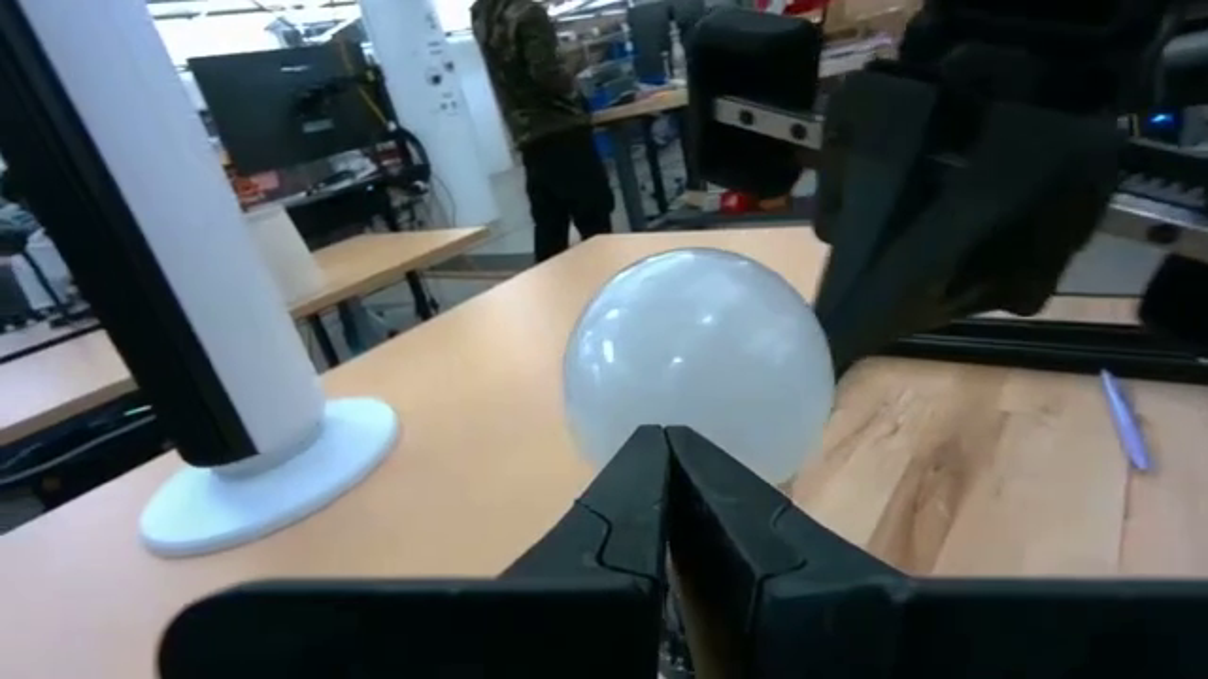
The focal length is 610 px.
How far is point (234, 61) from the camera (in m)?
2.19
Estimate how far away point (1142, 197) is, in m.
0.15
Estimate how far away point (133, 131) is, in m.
0.55
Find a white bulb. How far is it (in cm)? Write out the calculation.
Location: (699, 351)
Edge pixels: (567, 348), (832, 376)
Apparent size = sqrt((832 - 567)^2 + (376 - 348)^2) = 266 px
Real size ≈ 5.7 cm
Distance from the camera = focal length * real size / apparent size = 610 * 5.7 / 266 = 13.1 cm
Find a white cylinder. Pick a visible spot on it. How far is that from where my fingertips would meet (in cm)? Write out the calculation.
Where the fingertips would meet: at (665, 451), depth ≈ 11.0 cm
White cylinder: at (99, 36), depth ≈ 52.4 cm
Forward = object depth - fingertip depth = 52.4 - 11.0 = 41.4 cm
Right of the fingertips ≈ -45.1 cm
Down from the fingertips ≈ -28.6 cm
Distance = sqrt(forward^2 + right^2 + down^2) = sqrt(41.4^2 + (-45.1)^2 + (-28.6)^2) = 67.6 cm
